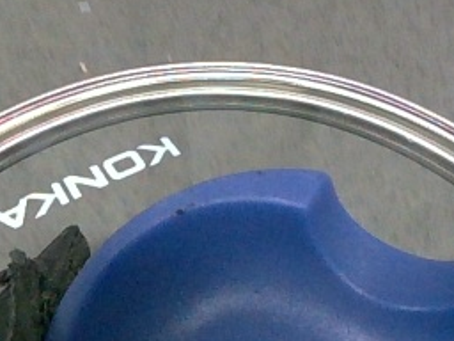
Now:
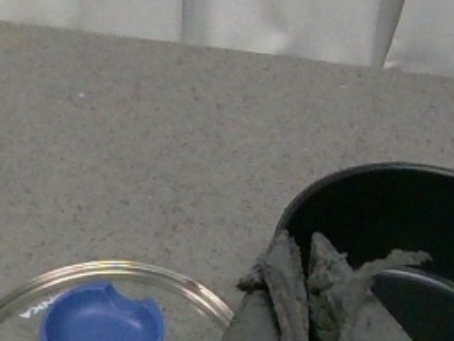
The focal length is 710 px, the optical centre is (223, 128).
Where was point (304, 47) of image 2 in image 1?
out of view
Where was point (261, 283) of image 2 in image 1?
on the gripper
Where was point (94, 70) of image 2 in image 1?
out of view
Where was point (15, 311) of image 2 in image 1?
out of view
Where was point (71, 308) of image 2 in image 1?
out of view
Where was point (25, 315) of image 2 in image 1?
out of view
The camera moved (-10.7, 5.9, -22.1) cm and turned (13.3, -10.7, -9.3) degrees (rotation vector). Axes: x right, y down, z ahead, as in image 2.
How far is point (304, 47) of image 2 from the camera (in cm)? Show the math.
Same point in image 1: out of view, so can't triangulate
Depth by eye: about 67.8 cm
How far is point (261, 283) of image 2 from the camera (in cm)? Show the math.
Same point in image 1: it moves with the camera, so can't triangulate
Depth by eye: about 8.6 cm
